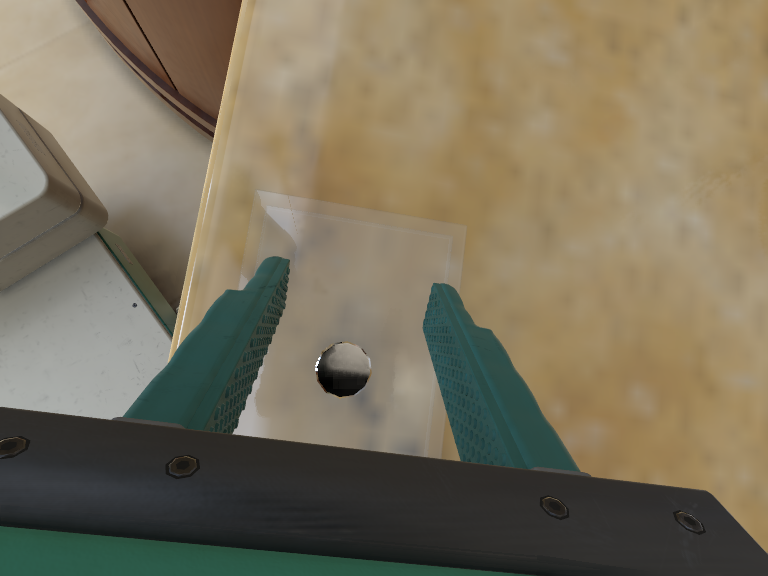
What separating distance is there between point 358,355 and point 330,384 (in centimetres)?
1.9

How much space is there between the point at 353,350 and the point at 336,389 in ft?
0.067

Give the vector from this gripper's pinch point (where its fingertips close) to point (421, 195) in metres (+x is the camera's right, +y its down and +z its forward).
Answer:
(0.036, -0.062, 0.077)

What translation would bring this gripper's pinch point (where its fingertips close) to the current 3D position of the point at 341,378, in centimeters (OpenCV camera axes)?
(-0.9, 4.1, 1.2)

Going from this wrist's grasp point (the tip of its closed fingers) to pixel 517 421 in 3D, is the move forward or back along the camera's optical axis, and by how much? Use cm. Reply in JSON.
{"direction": "back", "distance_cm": 9.6}

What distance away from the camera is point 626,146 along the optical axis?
0.309 metres

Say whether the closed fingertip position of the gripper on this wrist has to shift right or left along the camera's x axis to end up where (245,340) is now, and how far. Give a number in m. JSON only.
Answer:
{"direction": "left", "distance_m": 0.027}

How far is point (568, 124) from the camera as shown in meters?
0.305

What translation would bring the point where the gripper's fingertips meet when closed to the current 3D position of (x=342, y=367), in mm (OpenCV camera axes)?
(-9, 36, 12)

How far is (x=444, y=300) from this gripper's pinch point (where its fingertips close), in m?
0.043

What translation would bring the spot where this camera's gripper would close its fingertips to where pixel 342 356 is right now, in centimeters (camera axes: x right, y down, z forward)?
(-0.9, 3.1, 1.3)

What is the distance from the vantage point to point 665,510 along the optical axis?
0.253ft

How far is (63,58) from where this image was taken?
1112 mm

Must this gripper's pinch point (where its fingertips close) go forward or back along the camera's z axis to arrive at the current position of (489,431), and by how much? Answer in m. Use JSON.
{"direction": "back", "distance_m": 0.094}

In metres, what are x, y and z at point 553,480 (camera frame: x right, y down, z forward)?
(0.030, 0.034, 0.079)

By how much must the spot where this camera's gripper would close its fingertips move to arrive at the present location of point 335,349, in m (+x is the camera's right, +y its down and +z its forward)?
(-0.012, 0.027, 0.013)

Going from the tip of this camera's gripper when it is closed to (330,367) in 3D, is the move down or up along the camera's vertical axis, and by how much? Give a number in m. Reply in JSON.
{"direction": "down", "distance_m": 0.036}

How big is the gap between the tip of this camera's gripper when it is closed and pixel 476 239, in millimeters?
111

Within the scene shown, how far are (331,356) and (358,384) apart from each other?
1.9 centimetres

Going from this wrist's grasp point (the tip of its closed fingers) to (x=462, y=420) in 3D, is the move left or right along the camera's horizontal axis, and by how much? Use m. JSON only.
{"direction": "right", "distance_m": 0.035}
